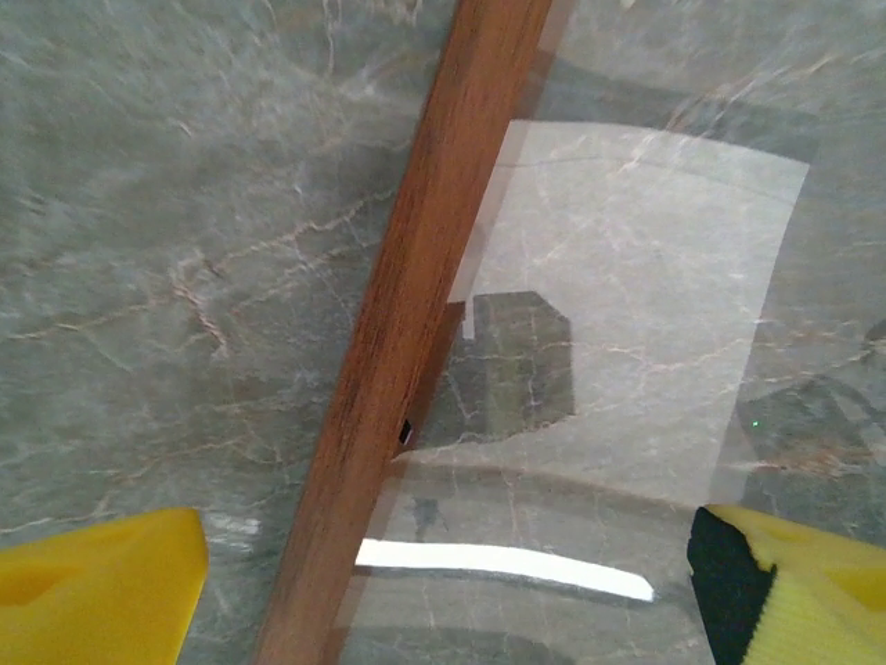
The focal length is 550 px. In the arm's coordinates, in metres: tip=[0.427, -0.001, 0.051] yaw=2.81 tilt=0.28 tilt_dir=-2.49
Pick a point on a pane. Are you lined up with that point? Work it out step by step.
Pane: at (669, 352)
Spot straight below the gripper: (420, 451)
Gap right in the image ≈ 0.060 m
Gap up in the image ≈ 0.021 m
Image right, in the arm's axes = (cos(yaw), sin(yaw)) = (cos(2.81), sin(2.81)) = (-0.946, 0.326)
Image up, in the arm's axes = (-sin(yaw), cos(yaw)) = (-0.326, -0.946)
Move = gap right × image right + gap up × image up = 0.060 × (-0.946, 0.326) + 0.021 × (-0.326, -0.946) = (-0.064, 0.000) m
New position = tip + move = (0.427, -0.001) + (-0.064, 0.000) = (0.363, -0.001) m
Distance to move = √((-0.064)² + 0.000²) = 0.064 m
Lined up (within 0.02 m)? 0.064 ≥ 0.02, so no
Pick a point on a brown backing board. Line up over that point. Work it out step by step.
Brown backing board: at (487, 56)
Spot straight below the gripper: (420, 451)
Gap right in the image ≈ 0.014 m
Gap up in the image ≈ 0.083 m
Image right, in the arm's axes = (cos(yaw), sin(yaw)) = (cos(2.81), sin(2.81)) = (-0.946, 0.326)
Image up, in the arm's axes = (-sin(yaw), cos(yaw)) = (-0.326, -0.946)
Move = gap right × image right + gap up × image up = 0.014 × (-0.946, 0.326) + 0.083 × (-0.326, -0.946) = (-0.040, -0.074) m
New position = tip + move = (0.427, -0.001) + (-0.040, -0.074) = (0.387, -0.075) m
Distance to move = √((-0.040)² + (-0.074)²) = 0.084 m
Already lined up (within 0.02 m)? 0.084 ≥ 0.02, so no
